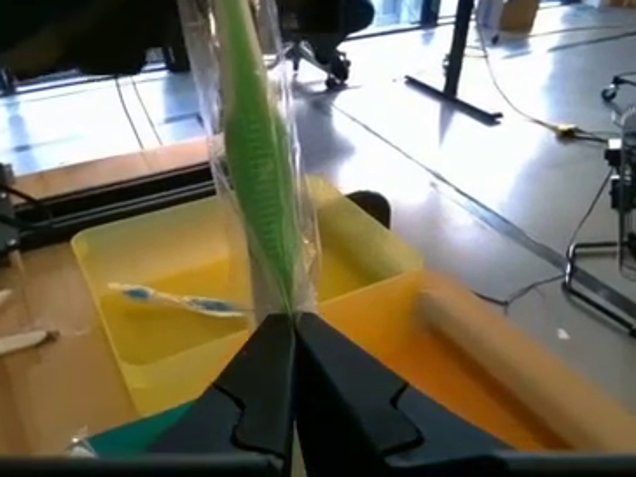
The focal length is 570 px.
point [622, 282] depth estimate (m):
1.98
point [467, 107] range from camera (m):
3.21
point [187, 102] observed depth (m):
3.19
